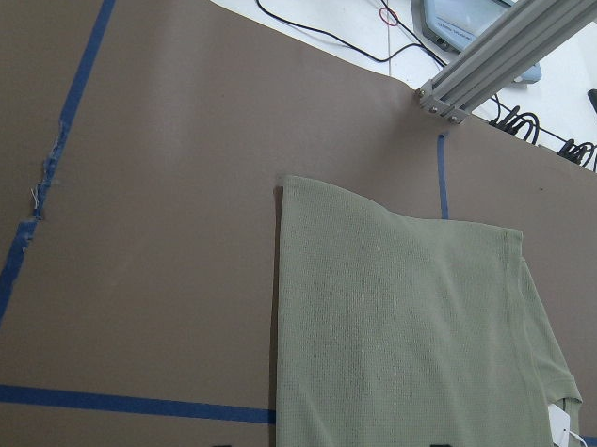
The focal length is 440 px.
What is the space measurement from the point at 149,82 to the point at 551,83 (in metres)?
0.934

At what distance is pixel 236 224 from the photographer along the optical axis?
38.5 cm

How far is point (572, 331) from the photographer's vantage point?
532mm

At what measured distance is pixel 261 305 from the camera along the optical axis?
367 millimetres

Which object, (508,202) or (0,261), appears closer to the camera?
(0,261)

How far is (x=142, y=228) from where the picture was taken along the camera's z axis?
34.7 centimetres

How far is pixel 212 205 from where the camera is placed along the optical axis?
0.382 meters

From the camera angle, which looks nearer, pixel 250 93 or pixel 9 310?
pixel 9 310

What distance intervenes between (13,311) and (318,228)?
0.253 m

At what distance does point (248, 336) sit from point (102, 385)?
0.110 m

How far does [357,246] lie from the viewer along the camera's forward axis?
0.435 metres

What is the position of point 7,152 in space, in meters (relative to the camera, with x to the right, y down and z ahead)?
(-0.215, -0.052, 0.323)

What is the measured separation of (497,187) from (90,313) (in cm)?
50.0

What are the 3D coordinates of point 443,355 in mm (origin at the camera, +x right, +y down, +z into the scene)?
(143, 130, 431)

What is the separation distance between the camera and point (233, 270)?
0.368m

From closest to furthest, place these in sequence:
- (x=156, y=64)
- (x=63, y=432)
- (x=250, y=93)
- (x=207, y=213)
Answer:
(x=63, y=432) → (x=207, y=213) → (x=156, y=64) → (x=250, y=93)

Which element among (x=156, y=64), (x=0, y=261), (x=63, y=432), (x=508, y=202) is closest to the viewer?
(x=63, y=432)

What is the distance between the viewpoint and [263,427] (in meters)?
0.331

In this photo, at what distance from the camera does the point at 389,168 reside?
49.7 cm

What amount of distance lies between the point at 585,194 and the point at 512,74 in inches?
11.43

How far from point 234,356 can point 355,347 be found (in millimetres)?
112

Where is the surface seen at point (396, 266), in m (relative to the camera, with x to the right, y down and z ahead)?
(0.101, 0.044, 0.447)

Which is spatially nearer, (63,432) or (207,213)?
(63,432)
